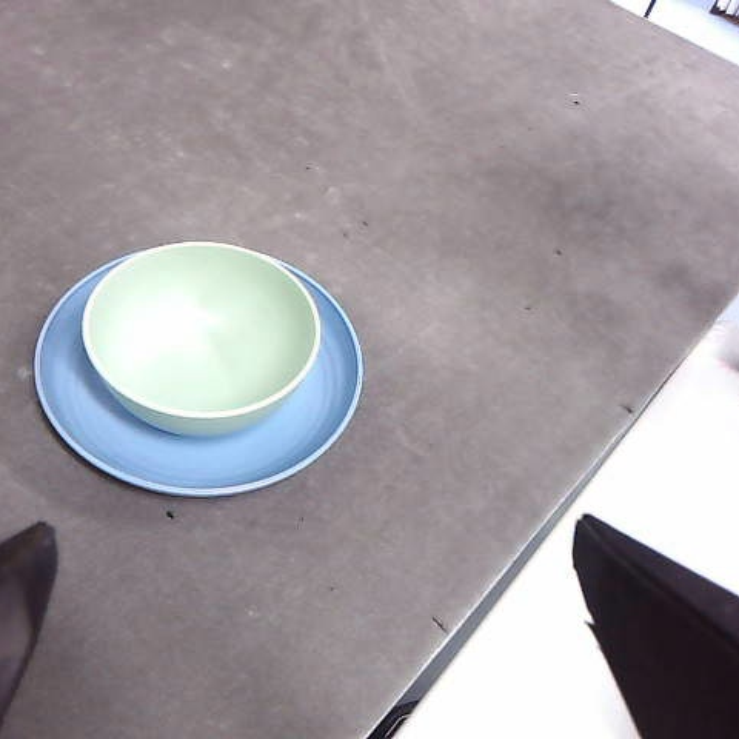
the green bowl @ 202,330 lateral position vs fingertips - Left 79 millimetres
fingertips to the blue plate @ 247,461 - 299 millimetres
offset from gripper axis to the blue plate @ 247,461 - Left 43 millimetres, down 126 millimetres
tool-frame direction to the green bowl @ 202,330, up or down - Down
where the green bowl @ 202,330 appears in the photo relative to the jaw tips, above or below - Above
